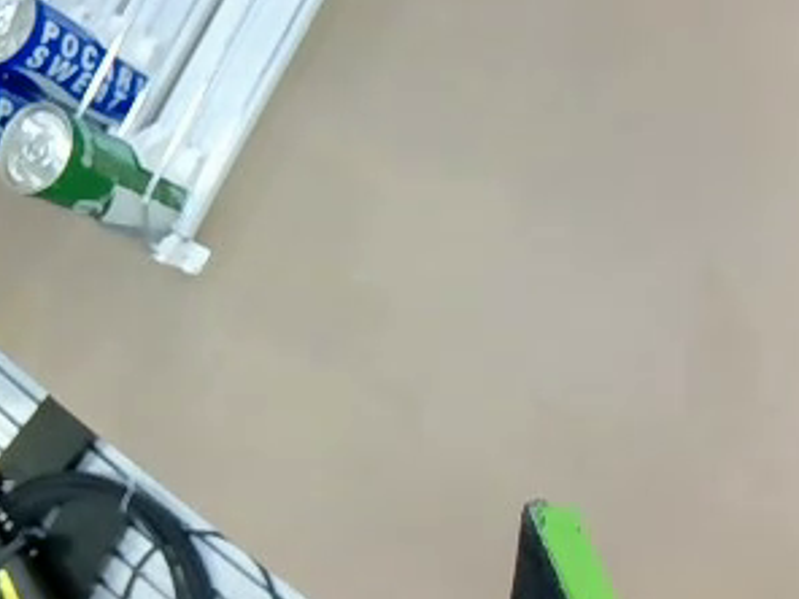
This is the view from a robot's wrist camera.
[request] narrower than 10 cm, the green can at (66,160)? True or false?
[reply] True.
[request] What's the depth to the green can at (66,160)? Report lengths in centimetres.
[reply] Looks like 52.2 cm.
